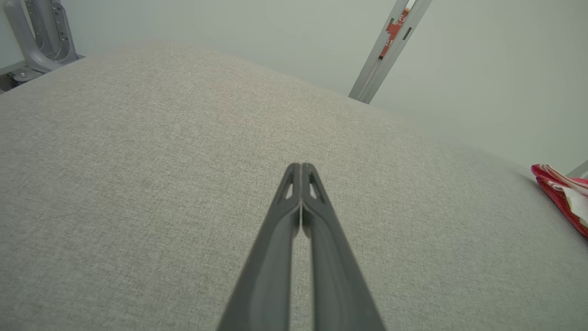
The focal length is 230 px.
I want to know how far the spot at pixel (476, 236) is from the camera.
That's 25.6 centimeters.
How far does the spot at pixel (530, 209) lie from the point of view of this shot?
Somewhere near 34.8 centimeters.
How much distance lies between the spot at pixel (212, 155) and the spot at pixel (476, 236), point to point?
It comes to 31.1 centimeters.
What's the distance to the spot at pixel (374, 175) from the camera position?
It's 27.4 centimeters away.
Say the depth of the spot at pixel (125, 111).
23.1 centimeters.
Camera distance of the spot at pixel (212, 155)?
Roughly 22.3 centimeters from the viewpoint.
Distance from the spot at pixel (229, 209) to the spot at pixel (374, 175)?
It comes to 17.6 centimeters.
